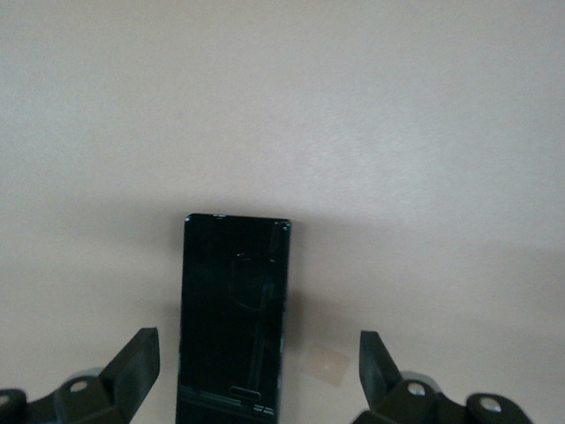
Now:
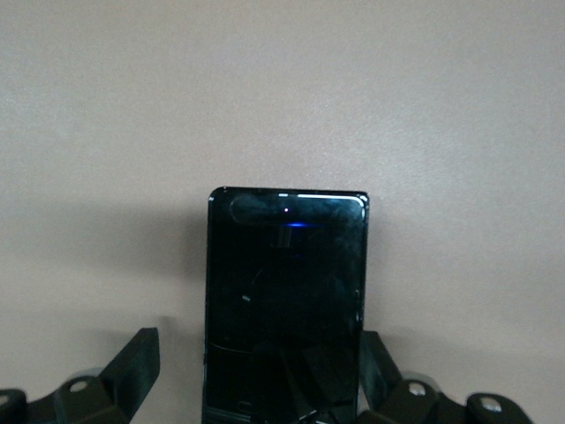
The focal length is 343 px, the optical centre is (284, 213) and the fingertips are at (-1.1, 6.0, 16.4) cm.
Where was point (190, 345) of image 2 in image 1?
[169, 310]
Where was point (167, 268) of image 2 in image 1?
[154, 245]
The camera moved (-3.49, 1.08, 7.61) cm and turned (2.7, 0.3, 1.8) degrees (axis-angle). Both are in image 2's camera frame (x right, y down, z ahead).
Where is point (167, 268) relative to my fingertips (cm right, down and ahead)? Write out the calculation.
Same point in image 1: (154, 245)
Lens distortion: small, but the point shifts too little to triangulate reliably
Depth ≈ 16.5 cm
Right of the camera = (x - centre x) · depth / focal length = (167 - 284) · 16.5 / 343 = -5.6 cm
Down from the camera = (y - centre y) · depth / focal length = (268 - 213) · 16.5 / 343 = 2.6 cm
From the fingertips = (right, down, depth) - fingertips = (-5.6, 2.6, 16.5) - (-1.1, 6.0, 16.4) = (-4.5, -3.4, 0.1) cm
Between the fingers? no
